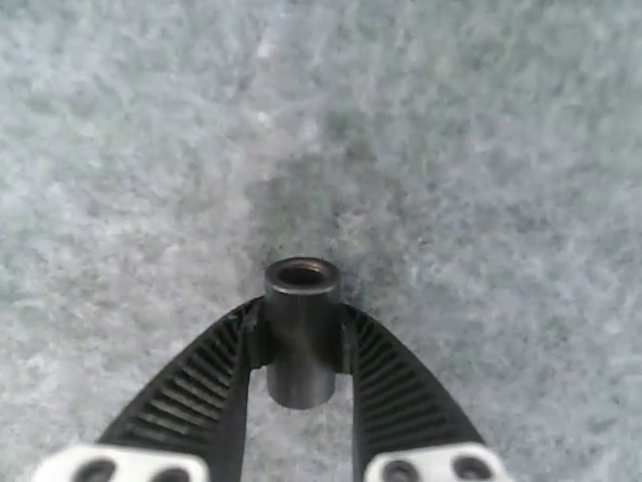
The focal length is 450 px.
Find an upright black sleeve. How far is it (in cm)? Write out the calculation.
Position in the image: (302, 352)
Edge pixels: (302, 257), (309, 408)
Size in pixels = √((309 - 302)² + (408 - 257)²) = 151 px
Actual size ≈ 3.9 cm
Depth = focal length · actual size / size in pixels = 450 · 3.9 / 151 = 11.6 cm
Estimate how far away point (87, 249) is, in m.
0.118
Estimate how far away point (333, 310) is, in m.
0.109
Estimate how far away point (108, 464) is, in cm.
7.2
